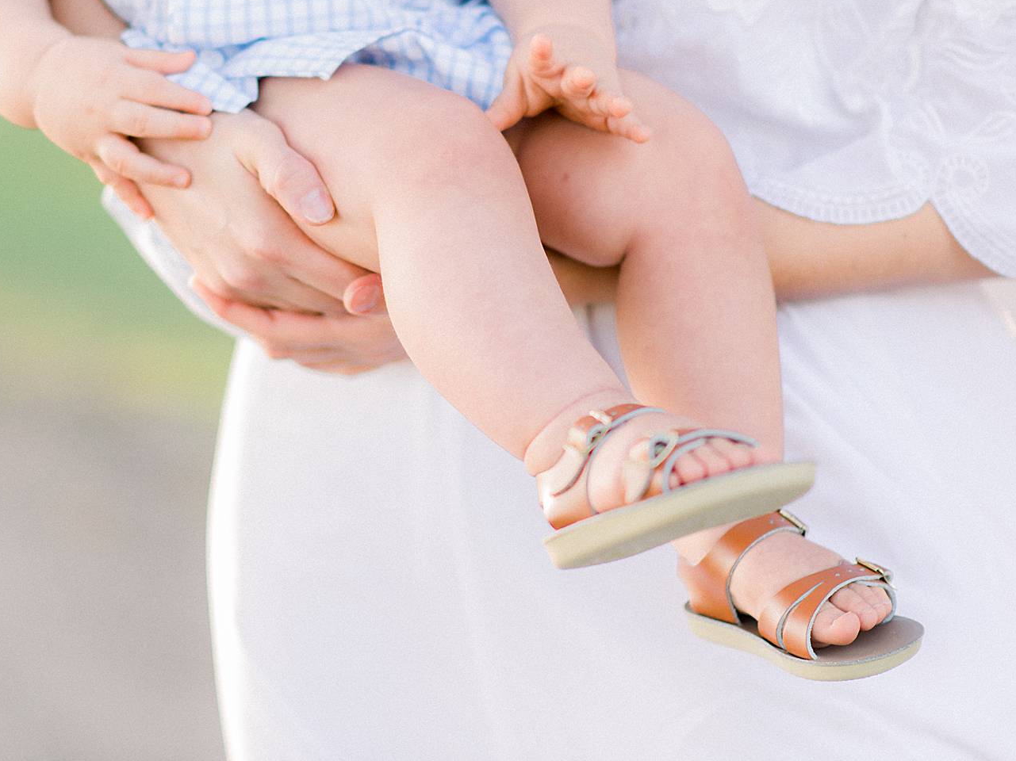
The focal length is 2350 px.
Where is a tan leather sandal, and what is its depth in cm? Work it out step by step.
Position in the image: (653, 491)
Edges: (542, 503), (814, 472)
Size in the image = √((814 - 542)² + (503 - 472)²) = 274 px
True size ≈ 12.1 cm
Depth = focal length × true size / size in the image = 2350 × 12.1 / 274 = 103.8 cm
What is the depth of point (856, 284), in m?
1.284
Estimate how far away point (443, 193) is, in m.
1.170
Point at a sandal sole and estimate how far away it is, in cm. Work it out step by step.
Position in the image: (678, 514)
Edges: (548, 552), (814, 470)
Size in the image = √((814 - 548)² + (552 - 470)²) = 278 px
True size ≈ 12.2 cm
Depth = focal length × true size / size in the image = 2350 × 12.2 / 278 = 103.1 cm
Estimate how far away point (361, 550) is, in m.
1.363
